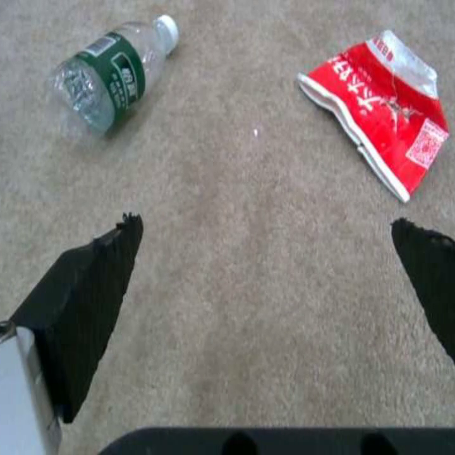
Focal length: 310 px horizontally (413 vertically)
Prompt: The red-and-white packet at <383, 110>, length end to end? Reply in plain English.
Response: The length of the red-and-white packet at <383, 110> is about 15cm.

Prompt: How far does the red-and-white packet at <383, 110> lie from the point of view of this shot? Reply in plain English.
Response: The distance from the camera to the red-and-white packet at <383, 110> is 35cm.

